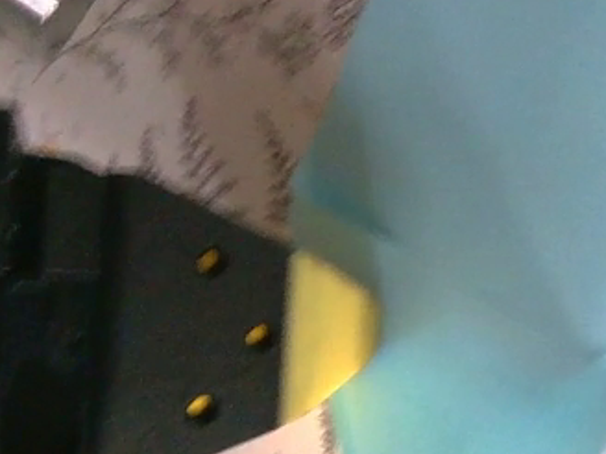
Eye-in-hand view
Operator: i need the depth for the surface at <516, 106>
Measure in inches.
Robot: 6.3
Operator: Quick one: depth of the surface at <213, 246> in inches?
Robot: 5.4
Operator: Estimate how far from the lens the surface at <353, 67> is. Measure in inches.
Robot: 7.5
Operator: the depth at the surface at <507, 159> in inches?
Robot: 6.3
Operator: Say the depth of the surface at <126, 430>. Measure in inches.
Robot: 5.1
Operator: Along the viewing direction, how far away is the surface at <603, 255> in inches?
Robot: 5.6
Operator: If I'm looking through this camera, how far away is the surface at <492, 371> in inches?
Robot: 6.1
